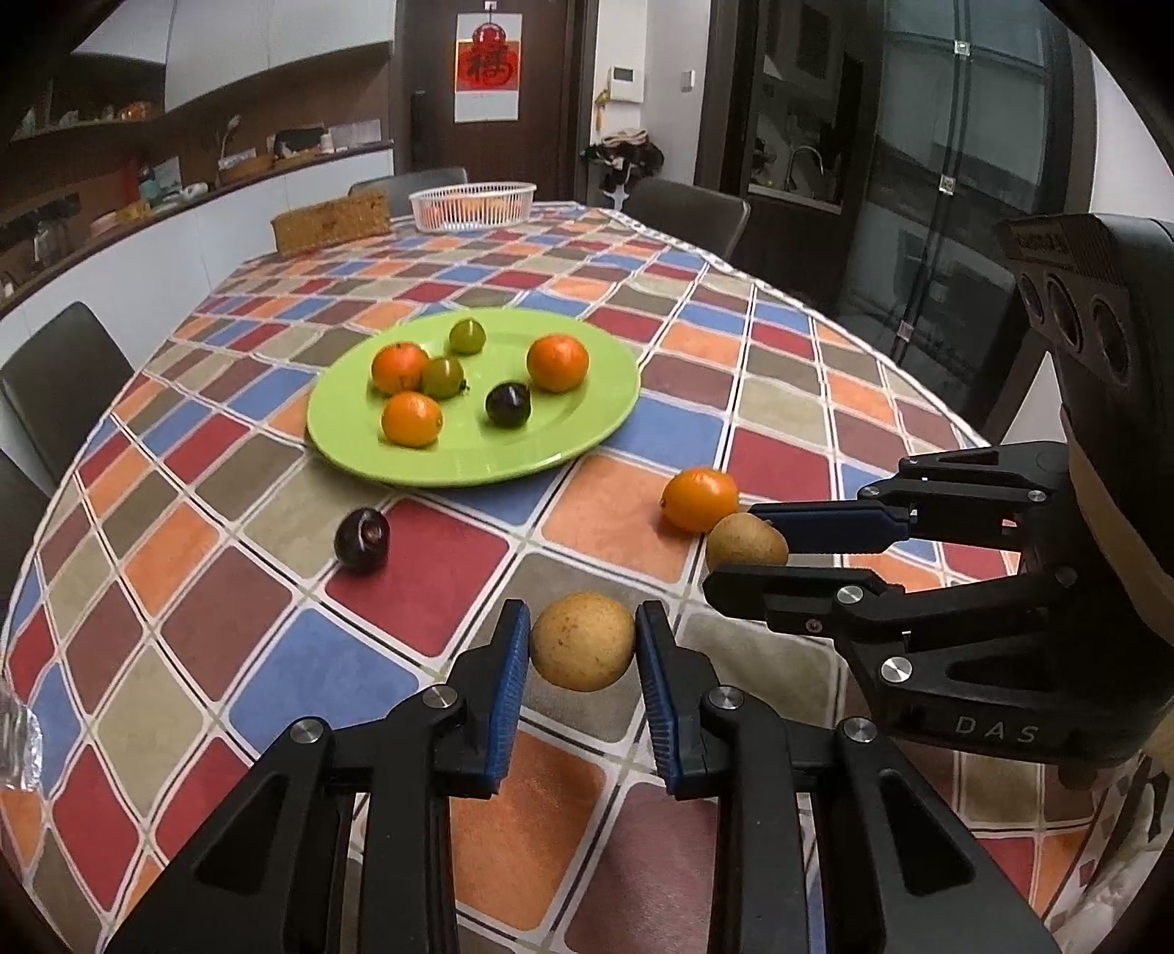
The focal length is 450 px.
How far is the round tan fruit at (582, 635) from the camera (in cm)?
11.9
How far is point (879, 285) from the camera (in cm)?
108.6
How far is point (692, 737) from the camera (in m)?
0.07
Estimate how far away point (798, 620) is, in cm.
10.7
